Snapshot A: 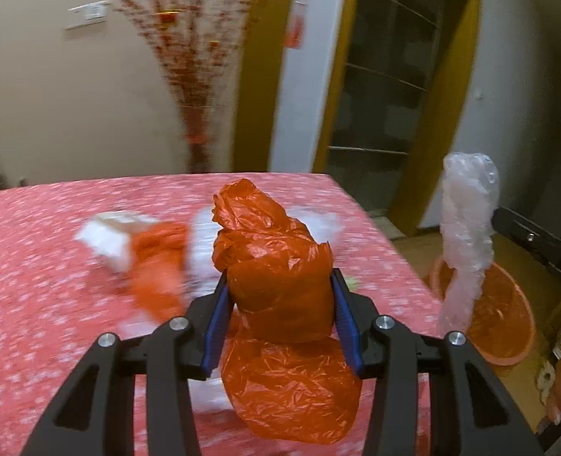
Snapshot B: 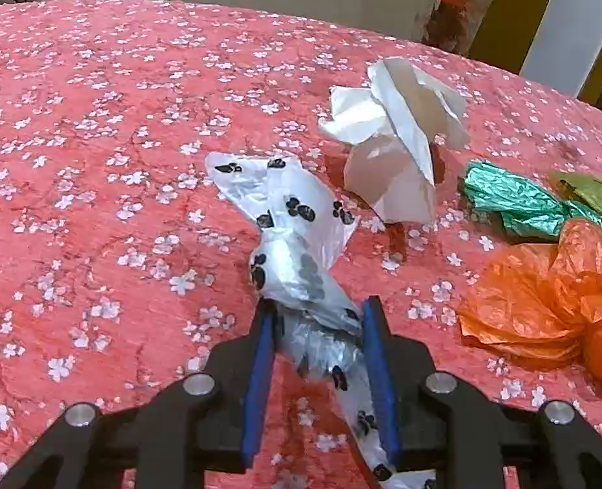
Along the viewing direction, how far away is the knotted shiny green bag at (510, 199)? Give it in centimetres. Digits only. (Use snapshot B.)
22.1
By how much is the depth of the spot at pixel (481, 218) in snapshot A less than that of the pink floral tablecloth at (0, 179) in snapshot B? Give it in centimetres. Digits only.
7.4
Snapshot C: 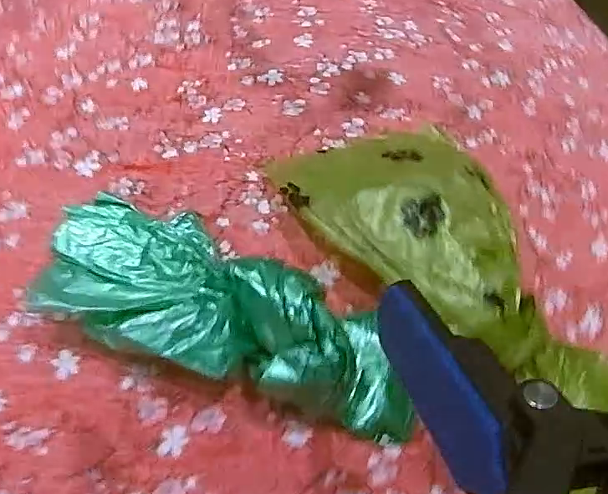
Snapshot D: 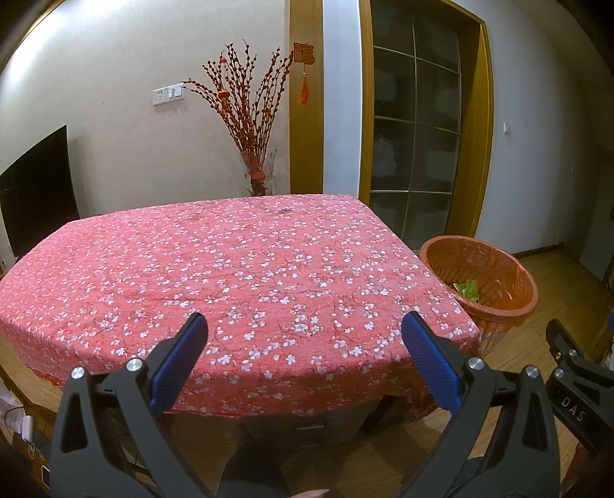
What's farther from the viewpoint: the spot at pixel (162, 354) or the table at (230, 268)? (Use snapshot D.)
table at (230, 268)
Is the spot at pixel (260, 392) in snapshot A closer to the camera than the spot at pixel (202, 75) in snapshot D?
yes
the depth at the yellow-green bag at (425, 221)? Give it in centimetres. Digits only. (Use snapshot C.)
17.9
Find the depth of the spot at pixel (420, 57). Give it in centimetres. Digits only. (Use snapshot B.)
37.8
